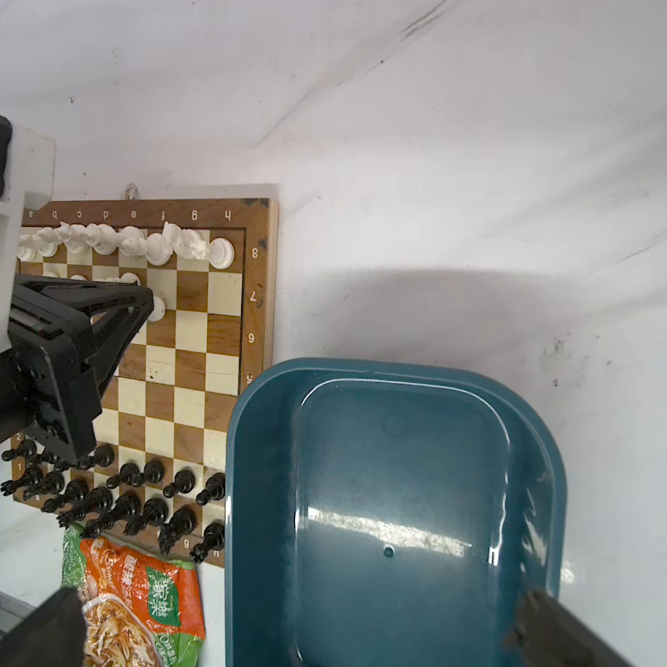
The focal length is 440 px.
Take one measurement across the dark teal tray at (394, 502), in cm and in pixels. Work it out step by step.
Actual size: about 16.9 cm
Opposite edges: (227, 568), (559, 571)
Size in the image = sqrt((559 - 227)^2 + (571 - 568)^2) = 332 px
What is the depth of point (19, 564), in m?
0.426
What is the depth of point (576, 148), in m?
0.225
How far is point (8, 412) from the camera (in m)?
0.205
